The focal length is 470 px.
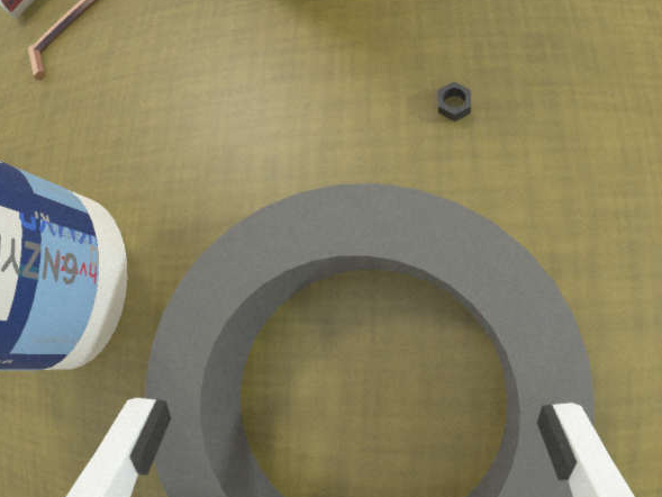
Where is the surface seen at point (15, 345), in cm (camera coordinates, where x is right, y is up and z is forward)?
(-8.9, -2.7, 11.0)

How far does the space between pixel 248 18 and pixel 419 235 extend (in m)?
0.11

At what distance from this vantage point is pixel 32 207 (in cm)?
11.3

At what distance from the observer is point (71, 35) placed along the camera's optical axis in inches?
7.31

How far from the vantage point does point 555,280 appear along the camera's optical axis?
11.7 cm

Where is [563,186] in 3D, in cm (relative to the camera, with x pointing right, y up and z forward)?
(6.5, 1.8, 12.1)

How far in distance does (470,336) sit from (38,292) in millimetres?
118

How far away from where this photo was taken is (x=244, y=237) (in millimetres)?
115

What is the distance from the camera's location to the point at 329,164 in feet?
0.46

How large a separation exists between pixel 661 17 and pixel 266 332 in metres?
0.17

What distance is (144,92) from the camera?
6.46 inches

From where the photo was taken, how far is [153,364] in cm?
11.5

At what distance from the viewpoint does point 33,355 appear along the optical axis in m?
0.12

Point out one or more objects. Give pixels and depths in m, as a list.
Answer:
- hex key (67,23): 0.185 m
- nut (452,92): 0.131 m
